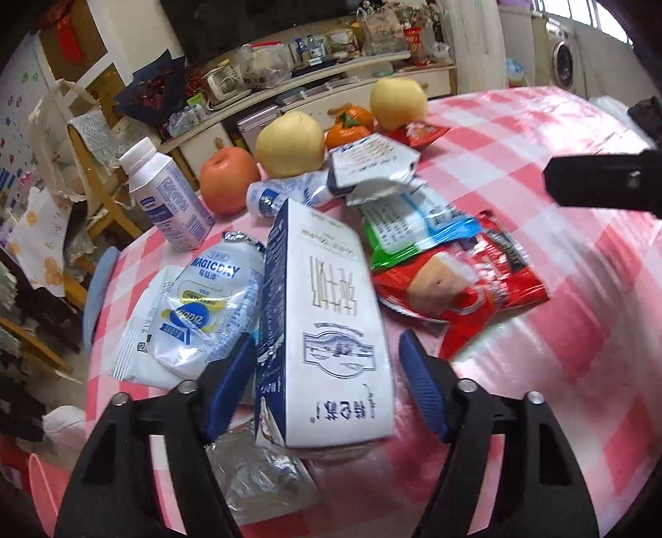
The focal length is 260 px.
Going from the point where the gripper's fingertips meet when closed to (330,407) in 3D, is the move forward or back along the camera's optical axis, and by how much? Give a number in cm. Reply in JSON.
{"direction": "back", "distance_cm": 4.6}

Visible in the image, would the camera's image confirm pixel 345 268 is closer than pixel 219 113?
Yes

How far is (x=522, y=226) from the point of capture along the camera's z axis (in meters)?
0.156

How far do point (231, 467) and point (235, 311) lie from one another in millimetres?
93

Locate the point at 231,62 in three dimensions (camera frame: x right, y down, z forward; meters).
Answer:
(-0.520, -1.135, 0.963)

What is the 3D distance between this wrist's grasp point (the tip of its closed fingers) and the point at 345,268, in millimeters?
37

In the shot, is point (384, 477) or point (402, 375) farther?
point (402, 375)

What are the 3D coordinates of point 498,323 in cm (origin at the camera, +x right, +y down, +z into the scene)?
(10.2, 3.1, 12.3)

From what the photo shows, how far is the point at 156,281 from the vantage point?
0.160m

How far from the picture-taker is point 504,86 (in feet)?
3.373

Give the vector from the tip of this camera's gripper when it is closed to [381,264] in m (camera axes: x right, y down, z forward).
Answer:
(0.031, -0.038, 0.011)

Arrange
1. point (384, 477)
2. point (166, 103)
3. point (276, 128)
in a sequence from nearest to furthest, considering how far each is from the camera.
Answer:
point (384, 477)
point (276, 128)
point (166, 103)

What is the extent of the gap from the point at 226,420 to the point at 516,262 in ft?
0.566

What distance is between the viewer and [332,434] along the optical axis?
79mm

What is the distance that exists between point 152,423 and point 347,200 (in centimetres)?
15.3

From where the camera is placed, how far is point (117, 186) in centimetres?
98.3

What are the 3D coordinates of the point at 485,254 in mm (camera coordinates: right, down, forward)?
(96, -9, 133)

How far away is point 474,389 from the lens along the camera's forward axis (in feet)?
0.220

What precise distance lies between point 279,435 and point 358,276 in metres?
0.091

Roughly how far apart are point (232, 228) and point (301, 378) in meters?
0.213

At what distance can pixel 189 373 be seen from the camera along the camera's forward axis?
104mm

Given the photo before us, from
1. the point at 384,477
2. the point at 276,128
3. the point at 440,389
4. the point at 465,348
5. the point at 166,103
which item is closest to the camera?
the point at 440,389

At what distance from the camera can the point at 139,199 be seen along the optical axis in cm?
20.0

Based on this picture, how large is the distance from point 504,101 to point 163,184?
1.832ft

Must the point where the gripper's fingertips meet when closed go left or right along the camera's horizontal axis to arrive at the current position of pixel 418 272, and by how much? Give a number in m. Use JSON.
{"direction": "right", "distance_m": 0.048}

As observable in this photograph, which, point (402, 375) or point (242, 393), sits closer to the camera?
point (242, 393)

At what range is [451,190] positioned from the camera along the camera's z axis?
200 millimetres
